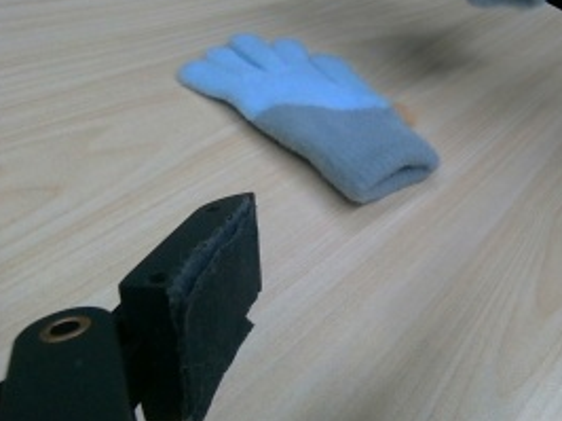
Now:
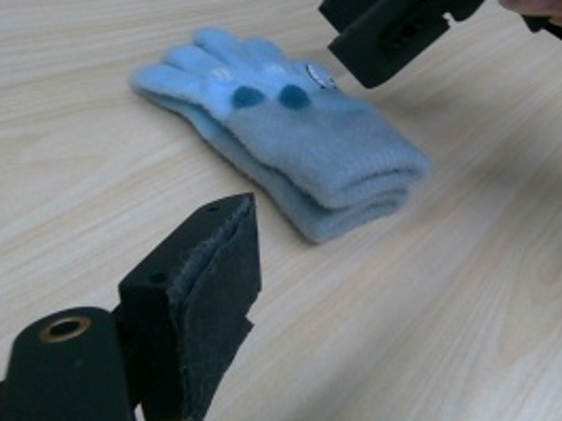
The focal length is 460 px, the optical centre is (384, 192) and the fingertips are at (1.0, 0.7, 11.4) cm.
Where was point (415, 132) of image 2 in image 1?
[442, 110]
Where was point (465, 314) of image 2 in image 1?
[502, 271]
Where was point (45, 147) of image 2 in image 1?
[109, 137]
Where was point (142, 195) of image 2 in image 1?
[198, 174]
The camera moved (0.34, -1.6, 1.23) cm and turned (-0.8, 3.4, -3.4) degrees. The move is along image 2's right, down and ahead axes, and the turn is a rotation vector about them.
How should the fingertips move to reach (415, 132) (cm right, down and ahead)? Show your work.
Same point in image 1: (442, 110)
Lens distortion: small
With the camera's turn undone = (442, 110) rotated by (0.8, -3.4, 3.4) degrees = (419, 107)
Parallax in y = 107 - 132 = -25 px
Pixels from centre = 107 - 192 = -85 px
Depth = (focal length * move down - pixels from centre * move ahead) / parallax = (460 * (-1.6) - (-85) * 1.23) / (-25) = (-736 - (-104.55)) / (-25) = -631.45 / (-25) = 25.3 cm
Right of the camera = (x - centre x) * depth / focal length = (415 - 384) * 25.3 / 460 = 1.7 cm
Down from the camera = (y - centre y) * depth / focal length = (132 - 192) * 25.3 / 460 = -3.3 cm
From the fingertips = (right, down, depth) - fingertips = (1.7, -3.3, 25.3) - (1.0, 0.7, 11.4) = (0.7, -4.0, 13.9) cm
Is that point where the fingertips would close? no
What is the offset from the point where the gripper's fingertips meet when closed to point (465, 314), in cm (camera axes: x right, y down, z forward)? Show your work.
Same point in image 1: (502, 271)
Lens distortion: small
With the camera's turn undone = (502, 271) rotated by (0.8, -3.4, 3.4) degrees = (468, 269)
Parallax in y = 269 - 314 = -45 px
Pixels from centre = 269 - 192 = 77 px
Depth = (focal length * move down - pixels from centre * move ahead) / parallax = (460 * (-1.6) - 77 * 1.23) / (-45) = (-736 - 94.71) / (-45) = -830.71 / (-45) = 18.5 cm
Right of the camera = (x - centre x) * depth / focal length = (465 - 384) * 18.5 / 460 = 3.3 cm
Down from the camera = (y - centre y) * depth / focal length = (314 - 192) * 18.5 / 460 = 4.9 cm
From the fingertips = (right, down, depth) - fingertips = (3.3, 4.9, 18.5) - (1.0, 0.7, 11.4) = (2.3, 4.2, 7.1) cm
Is that point where the fingertips would close? no
